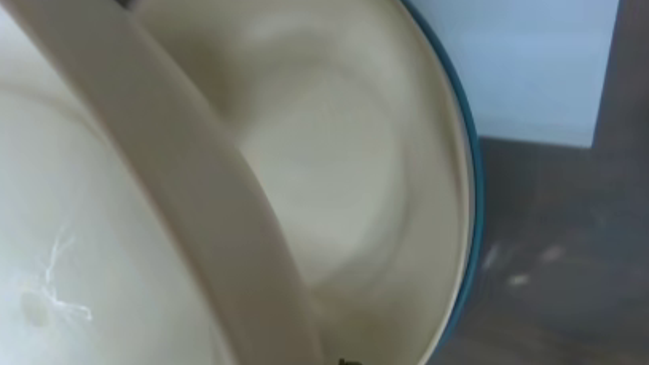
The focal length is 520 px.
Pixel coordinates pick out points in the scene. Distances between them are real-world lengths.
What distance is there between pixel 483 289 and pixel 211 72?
16.9cm

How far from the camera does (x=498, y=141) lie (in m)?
0.225

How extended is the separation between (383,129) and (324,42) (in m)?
0.047

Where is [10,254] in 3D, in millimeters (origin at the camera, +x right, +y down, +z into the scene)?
(-84, 19, 133)

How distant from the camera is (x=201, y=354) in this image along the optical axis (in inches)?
4.85

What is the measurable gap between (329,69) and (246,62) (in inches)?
1.79

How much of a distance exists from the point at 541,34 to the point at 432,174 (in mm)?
71

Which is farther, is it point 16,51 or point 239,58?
point 239,58

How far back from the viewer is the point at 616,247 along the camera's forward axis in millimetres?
206

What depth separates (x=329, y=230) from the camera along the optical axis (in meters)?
0.254

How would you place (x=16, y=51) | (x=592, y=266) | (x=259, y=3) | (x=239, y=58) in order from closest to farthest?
(x=16, y=51) < (x=592, y=266) < (x=259, y=3) < (x=239, y=58)

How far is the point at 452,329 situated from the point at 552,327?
0.142ft

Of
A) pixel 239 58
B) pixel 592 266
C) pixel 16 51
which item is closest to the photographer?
pixel 16 51

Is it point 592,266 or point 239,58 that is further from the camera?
point 239,58

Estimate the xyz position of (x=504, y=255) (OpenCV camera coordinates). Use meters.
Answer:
(0.079, 0.032, 0.228)

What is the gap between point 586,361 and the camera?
0.215 meters

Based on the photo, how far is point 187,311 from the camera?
12.2 centimetres

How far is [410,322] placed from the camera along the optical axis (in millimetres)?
210

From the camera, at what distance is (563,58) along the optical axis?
209 mm

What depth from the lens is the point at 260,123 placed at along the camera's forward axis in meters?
0.266

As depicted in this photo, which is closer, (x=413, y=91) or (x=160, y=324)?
(x=160, y=324)

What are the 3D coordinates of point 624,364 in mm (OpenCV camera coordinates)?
(120, 73, 208)

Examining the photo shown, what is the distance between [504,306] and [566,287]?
0.090 ft
